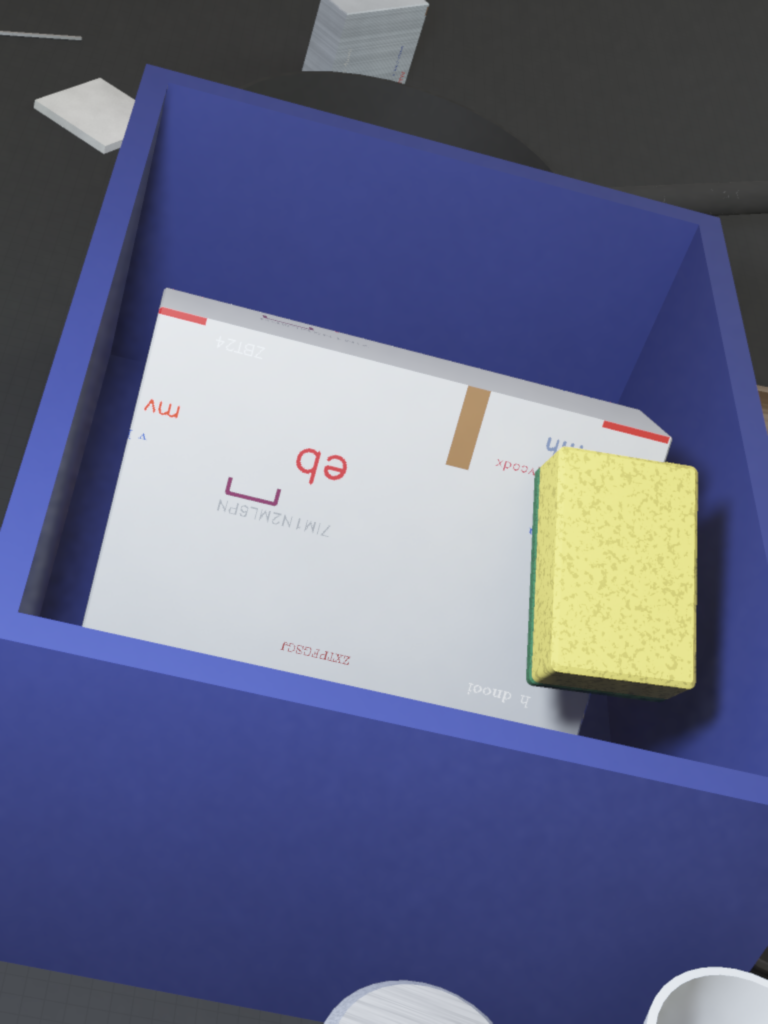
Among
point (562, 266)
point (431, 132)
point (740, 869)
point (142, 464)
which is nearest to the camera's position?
point (740, 869)

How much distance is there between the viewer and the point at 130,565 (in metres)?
0.696

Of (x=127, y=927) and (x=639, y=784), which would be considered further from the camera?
(x=127, y=927)

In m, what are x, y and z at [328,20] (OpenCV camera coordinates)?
(-0.039, -0.343, 1.215)

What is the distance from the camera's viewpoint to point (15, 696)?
564mm

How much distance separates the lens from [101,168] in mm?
1094

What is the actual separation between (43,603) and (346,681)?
0.164 meters

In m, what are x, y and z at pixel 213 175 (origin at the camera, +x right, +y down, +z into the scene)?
(-0.086, -0.169, 0.876)

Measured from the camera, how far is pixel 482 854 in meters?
0.607

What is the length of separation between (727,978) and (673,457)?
0.974 ft

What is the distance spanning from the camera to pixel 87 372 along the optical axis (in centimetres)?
67.5

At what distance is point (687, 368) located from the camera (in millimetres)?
848

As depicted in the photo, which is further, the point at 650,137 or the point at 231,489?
the point at 650,137

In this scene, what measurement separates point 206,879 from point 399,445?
18.7cm

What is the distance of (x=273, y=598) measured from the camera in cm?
70.5

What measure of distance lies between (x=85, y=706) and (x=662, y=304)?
460 millimetres

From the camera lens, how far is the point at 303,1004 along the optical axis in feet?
2.193
